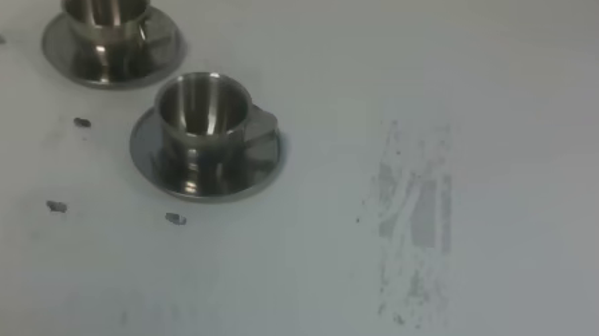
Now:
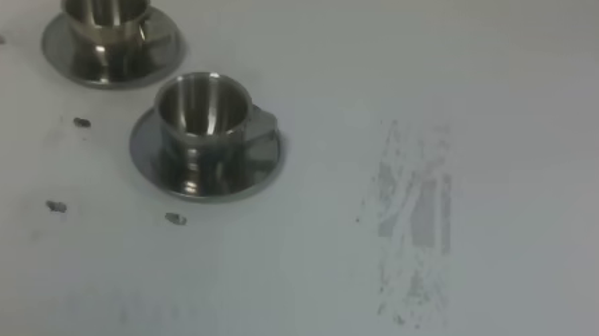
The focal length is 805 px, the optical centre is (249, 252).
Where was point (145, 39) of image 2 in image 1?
[145, 39]
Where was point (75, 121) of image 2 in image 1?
[75, 121]
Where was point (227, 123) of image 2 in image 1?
[227, 123]
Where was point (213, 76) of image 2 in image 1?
[214, 76]
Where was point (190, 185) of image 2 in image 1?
[191, 185]
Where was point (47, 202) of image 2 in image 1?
[47, 203]
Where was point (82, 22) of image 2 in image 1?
[82, 22]
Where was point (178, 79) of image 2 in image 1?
[179, 79]
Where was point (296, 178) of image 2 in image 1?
[296, 178]
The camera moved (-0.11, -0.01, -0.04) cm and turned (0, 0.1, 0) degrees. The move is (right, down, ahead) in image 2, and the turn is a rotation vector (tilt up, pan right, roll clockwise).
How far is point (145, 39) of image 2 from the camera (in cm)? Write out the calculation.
Match in image 1: (145, 39)
Lens distortion: small
Without the rotation = (145, 39) rotated by (0, -0.1, 0) degrees = (144, 39)
Parallax in x = 144 - 145 = -1 px, too small to triangulate
Depth ≈ 55.8 cm
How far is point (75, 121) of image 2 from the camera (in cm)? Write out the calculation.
Match in image 1: (75, 121)
Lens distortion: small
Without the rotation = (75, 121) rotated by (0, -0.1, 0) degrees = (74, 121)
Parallax in x = 74 - 75 = -1 px, too small to triangulate
Depth ≈ 52.8 cm
